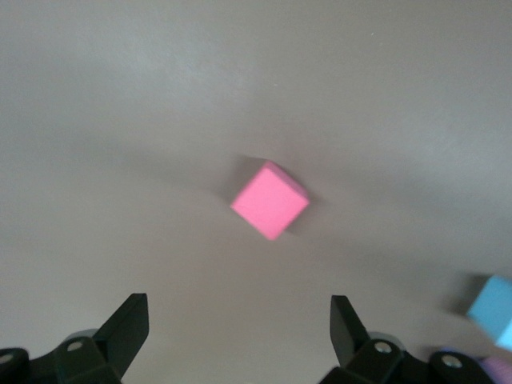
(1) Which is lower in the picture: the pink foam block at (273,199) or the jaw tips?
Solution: The jaw tips are lower in the picture.
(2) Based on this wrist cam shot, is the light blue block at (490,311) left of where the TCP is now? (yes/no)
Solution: no
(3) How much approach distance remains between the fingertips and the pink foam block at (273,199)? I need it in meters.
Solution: About 0.175 meters along the axis.
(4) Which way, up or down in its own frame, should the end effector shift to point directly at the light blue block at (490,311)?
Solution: To aim directly at the light blue block at (490,311), the end effector must shift, in its own frame, down.
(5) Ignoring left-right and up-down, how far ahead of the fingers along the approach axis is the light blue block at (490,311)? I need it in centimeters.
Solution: 20.6 centimeters in the pointing direction.
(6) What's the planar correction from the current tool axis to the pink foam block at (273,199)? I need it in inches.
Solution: To center the pink foam block at (273,199) on the tool axis, the gripper moves 1.0 inches right and 1.7 inches up.
